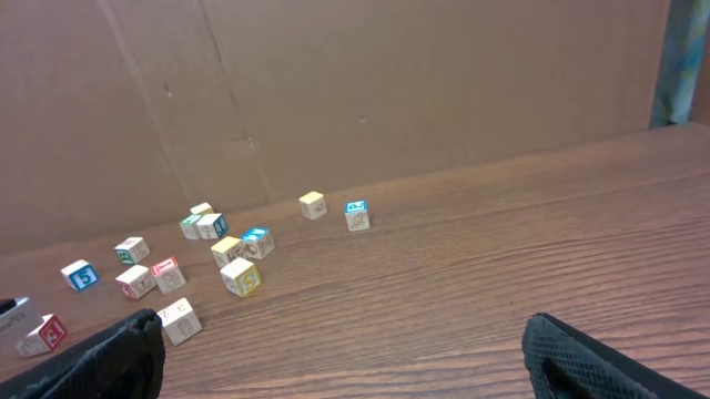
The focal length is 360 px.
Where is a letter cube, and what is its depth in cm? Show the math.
Position in the image: (356, 208)
Endpoints: (354, 202), (359, 229)
Span in pixels = sqrt((359 - 354)^2 + (229 - 202)^2) = 27 px
Actual span ≈ 3.8 cm
Depth = focal length * actual span / span in pixels = 360 * 3.8 / 27 = 50.7 cm
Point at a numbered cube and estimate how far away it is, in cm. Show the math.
Position in the image: (80, 275)
Endpoints: (73, 262), (87, 288)
Span in pixels = sqrt((87 - 73)^2 + (288 - 262)^2) = 30 px
Actual span ≈ 4.1 cm
Depth = focal length * actual span / span in pixels = 360 * 4.1 / 30 = 49.2 cm
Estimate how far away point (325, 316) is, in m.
0.358
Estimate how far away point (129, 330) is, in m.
0.081
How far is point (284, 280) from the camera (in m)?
0.426
